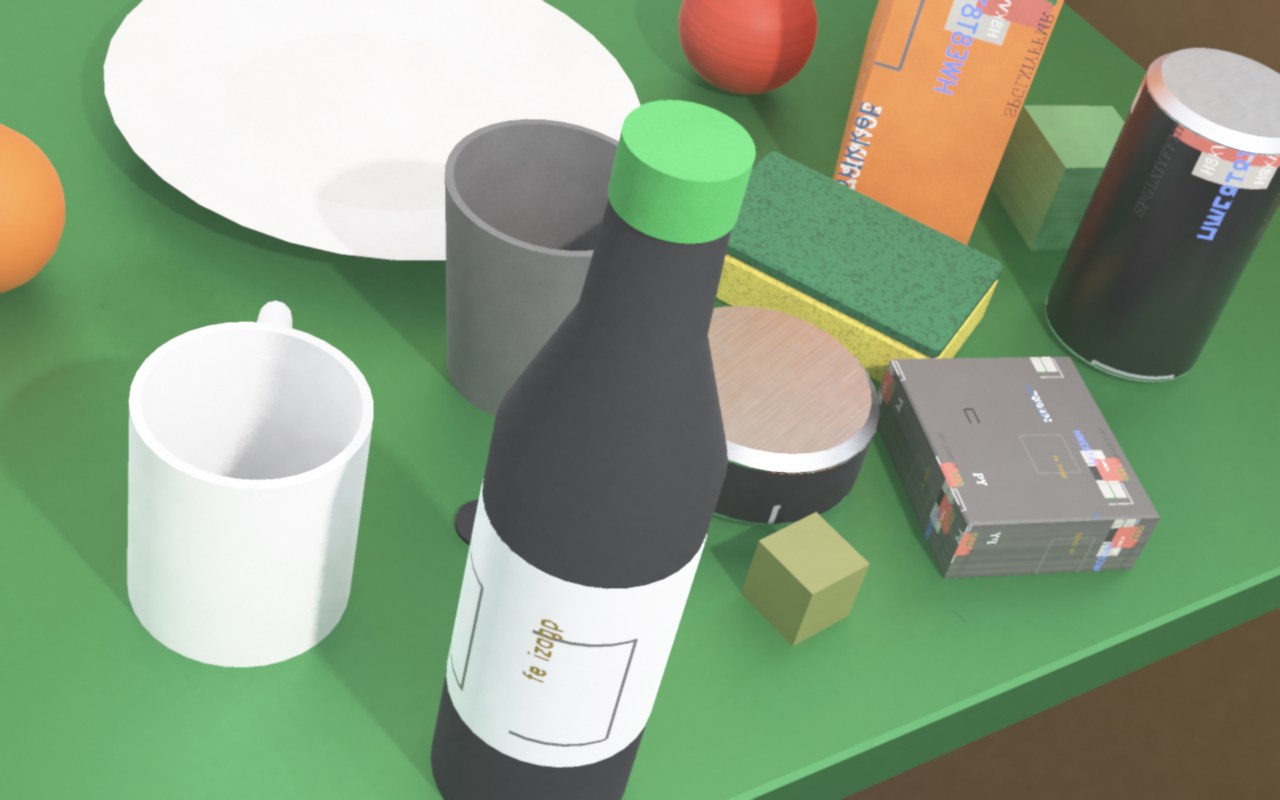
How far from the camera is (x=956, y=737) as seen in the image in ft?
2.063

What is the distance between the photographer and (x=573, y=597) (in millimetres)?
468

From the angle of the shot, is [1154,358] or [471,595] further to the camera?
[1154,358]

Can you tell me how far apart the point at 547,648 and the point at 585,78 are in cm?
39.1

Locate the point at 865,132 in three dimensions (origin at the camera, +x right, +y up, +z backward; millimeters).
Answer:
(93, 110, -765)

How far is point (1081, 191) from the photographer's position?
2.602ft

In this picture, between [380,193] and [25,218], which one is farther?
[380,193]

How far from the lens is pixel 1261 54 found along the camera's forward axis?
1.074 meters

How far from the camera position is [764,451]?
24.89 inches

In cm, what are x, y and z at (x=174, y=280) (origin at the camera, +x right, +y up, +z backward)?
(-17.2, 4.4, -69.0)

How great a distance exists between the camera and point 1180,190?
27.26 inches

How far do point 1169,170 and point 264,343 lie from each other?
13.43 inches

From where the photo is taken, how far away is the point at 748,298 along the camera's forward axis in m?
0.733

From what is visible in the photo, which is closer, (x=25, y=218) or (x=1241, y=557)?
(x=25, y=218)

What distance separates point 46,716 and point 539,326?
202mm

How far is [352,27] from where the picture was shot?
0.826 metres

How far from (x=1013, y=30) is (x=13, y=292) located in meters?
0.387
